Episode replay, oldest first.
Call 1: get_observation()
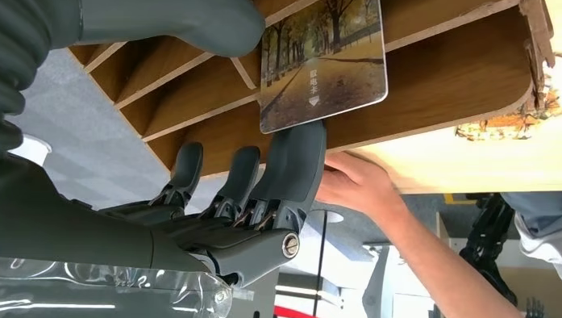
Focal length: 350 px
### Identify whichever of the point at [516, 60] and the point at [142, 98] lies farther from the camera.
The point at [142, 98]

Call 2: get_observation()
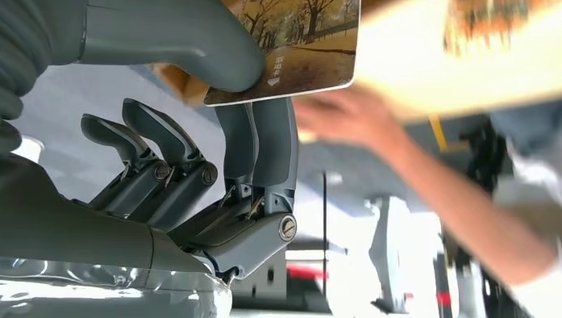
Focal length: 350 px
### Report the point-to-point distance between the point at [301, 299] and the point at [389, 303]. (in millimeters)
1451 millimetres

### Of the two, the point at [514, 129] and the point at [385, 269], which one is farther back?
The point at [385, 269]

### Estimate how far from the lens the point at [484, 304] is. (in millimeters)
1280 millimetres

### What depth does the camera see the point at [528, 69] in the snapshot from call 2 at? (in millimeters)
378 millimetres

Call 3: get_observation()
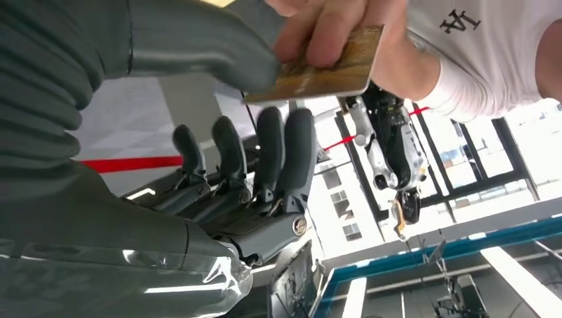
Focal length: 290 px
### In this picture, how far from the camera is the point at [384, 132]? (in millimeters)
1524 millimetres

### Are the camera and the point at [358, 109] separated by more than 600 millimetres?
Yes

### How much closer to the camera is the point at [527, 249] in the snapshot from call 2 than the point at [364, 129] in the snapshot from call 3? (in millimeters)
1042 millimetres

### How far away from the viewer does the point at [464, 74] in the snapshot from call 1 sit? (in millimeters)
122 millimetres

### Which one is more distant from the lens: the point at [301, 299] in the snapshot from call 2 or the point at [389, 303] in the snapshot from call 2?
The point at [389, 303] in the snapshot from call 2

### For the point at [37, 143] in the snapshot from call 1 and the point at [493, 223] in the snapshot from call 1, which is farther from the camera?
The point at [37, 143] in the snapshot from call 1

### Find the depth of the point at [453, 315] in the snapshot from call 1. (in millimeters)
449 millimetres

